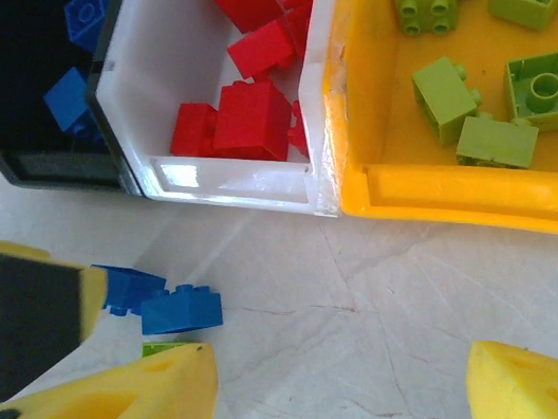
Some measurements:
**Reading the photo left to right like a line of English text, do you come to the blue brick @ (188,309) before or after the photo's centre?**
Before.

**Suppose another picture is butted against this photo's right edge. Is the blue brick @ (188,309) nearer that shared border than the opposite edge?**
No.

